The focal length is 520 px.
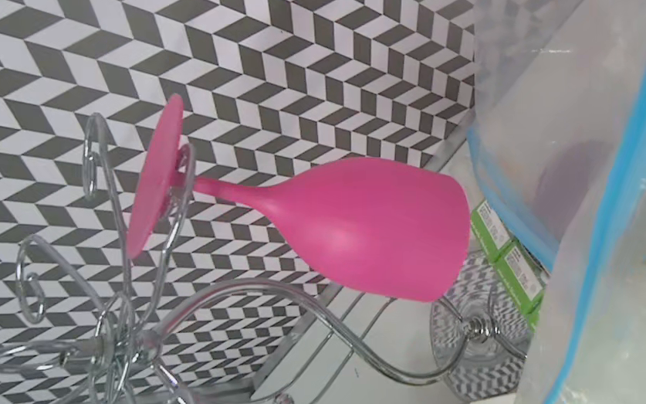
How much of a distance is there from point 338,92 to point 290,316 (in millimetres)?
372

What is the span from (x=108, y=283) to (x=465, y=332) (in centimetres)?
39.3

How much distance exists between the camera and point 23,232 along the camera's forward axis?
1.825ft

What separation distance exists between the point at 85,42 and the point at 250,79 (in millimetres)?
123

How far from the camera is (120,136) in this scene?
49.9 centimetres

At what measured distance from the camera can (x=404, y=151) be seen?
626mm

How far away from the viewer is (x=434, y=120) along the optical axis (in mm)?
597

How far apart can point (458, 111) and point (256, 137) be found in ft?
0.755

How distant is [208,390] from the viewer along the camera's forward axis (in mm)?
888

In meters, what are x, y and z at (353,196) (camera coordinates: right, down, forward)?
(0.021, -0.003, 0.305)

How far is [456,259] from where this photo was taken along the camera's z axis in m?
0.315

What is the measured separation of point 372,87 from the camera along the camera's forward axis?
53.4 centimetres

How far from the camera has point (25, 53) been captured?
42.2 cm

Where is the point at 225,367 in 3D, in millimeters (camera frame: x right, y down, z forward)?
(-129, 227, 868)

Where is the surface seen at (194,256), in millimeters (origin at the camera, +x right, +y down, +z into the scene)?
(-133, 54, 656)

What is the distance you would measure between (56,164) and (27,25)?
0.131m

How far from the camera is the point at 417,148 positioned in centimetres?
62.2
